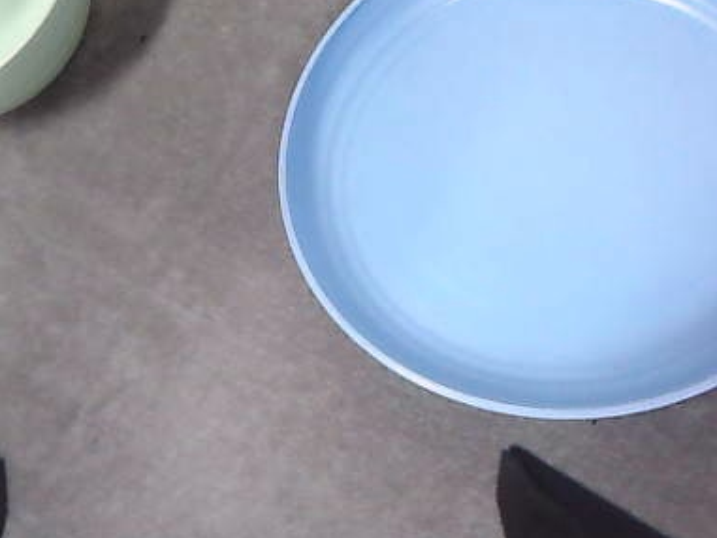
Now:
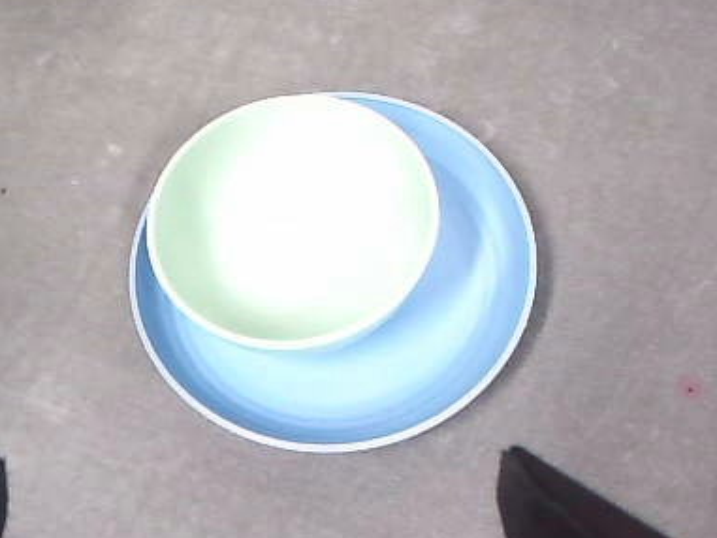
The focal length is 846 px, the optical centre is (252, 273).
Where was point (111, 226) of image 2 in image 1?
[266, 88]
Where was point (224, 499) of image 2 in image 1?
[379, 450]
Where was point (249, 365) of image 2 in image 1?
[425, 282]
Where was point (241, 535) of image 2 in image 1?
[397, 498]
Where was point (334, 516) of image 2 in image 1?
hidden
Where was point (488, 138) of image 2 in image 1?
out of view
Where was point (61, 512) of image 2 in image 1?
[183, 437]
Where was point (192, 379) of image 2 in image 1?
[350, 294]
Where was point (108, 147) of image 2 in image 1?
out of view
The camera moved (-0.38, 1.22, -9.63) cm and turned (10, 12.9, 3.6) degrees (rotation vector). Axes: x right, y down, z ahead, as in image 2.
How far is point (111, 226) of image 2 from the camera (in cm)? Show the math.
In image 1: (266, 88)
Lens distortion: small
Corrected for the turn = (266, 88) rotated by (-10, -12.9, -3.6) degrees = (67, 242)
Parallax in x = 67 − 111 = -44 px
Pixels from centre = 67 − 252 = -185 px
Depth = (focal length × move right − pixels from centre × move ahead) ÷ parallax = (846 × (-0.38) − (-185) × (-9.63)) ÷ (-44) = (-321.48 − 1781.55) ÷ (-44) = -2103.03 ÷ (-44) = 47.8 cm
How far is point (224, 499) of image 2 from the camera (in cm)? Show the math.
In image 1: (379, 450)
Lens distortion: small
Corrected for the turn = (379, 450) rotated by (-10, -12.9, -3.6) degrees = (205, 607)
Parallax in y = 607 − 499 = 108 px
Pixels from centre = 607 − 273 = 334 px
Depth = (focal length × move down − pixels from centre × move ahead) ÷ parallax = (846 × 1.22 − 334 × (-9.63)) ÷ 108 = (1032.12 − (-3216.42)) ÷ 108 = 4248.54 ÷ 108 = 39.3 cm
